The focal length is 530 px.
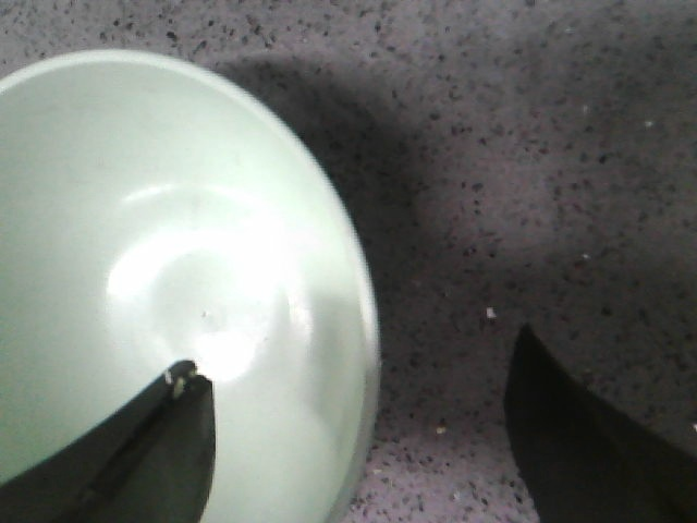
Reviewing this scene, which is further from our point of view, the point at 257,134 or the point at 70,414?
the point at 70,414

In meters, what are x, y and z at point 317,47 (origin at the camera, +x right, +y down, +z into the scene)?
(-0.009, -0.065, 0.173)

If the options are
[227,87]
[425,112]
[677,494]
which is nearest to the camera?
[677,494]

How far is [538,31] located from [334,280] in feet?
0.306

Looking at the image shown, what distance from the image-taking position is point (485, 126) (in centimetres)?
15.9

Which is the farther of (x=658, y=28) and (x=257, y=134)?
(x=658, y=28)

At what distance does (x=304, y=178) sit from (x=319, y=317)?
0.059 meters

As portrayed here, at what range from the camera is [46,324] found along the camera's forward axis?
0.576ft

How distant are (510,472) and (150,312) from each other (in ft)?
0.412

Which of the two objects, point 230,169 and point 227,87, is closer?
point 227,87

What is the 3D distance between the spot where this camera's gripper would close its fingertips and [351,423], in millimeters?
11

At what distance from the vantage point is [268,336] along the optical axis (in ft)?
0.569

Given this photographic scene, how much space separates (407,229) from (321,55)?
0.206 ft

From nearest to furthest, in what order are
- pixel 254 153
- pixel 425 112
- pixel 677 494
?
pixel 677 494
pixel 254 153
pixel 425 112

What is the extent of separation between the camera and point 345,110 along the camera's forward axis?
0.170m

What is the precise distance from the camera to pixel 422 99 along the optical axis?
164mm

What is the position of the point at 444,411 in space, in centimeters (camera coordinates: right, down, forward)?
(3.0, 4.8, 16.0)

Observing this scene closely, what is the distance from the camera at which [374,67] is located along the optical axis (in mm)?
168

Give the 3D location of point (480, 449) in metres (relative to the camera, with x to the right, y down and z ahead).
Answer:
(0.039, 0.058, 0.157)

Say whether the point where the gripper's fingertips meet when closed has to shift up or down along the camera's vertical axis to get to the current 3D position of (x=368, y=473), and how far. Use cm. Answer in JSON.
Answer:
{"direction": "down", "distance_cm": 3.7}

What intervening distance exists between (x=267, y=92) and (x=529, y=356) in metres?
0.118

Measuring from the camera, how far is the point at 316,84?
172mm

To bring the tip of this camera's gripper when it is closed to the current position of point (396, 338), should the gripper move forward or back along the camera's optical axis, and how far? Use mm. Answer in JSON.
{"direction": "forward", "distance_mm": 47}

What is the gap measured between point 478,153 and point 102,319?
134 millimetres

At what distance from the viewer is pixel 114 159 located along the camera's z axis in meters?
0.158

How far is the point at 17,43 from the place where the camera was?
0.202 metres

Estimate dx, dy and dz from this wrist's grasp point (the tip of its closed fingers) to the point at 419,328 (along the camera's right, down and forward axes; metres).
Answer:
(0.020, -0.008, 0.046)
